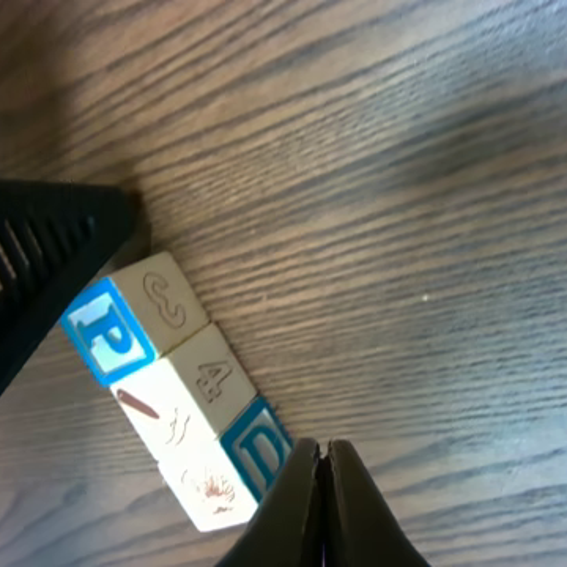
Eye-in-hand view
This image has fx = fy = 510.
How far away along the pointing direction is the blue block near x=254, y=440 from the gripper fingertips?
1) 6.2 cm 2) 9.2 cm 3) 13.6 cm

1) 6.2 cm

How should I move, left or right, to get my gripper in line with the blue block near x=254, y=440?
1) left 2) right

1) left

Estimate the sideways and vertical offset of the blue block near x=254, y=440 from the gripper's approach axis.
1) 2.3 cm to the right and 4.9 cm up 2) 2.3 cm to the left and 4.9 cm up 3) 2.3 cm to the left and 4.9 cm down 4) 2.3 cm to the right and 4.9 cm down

3) 2.3 cm to the left and 4.9 cm down

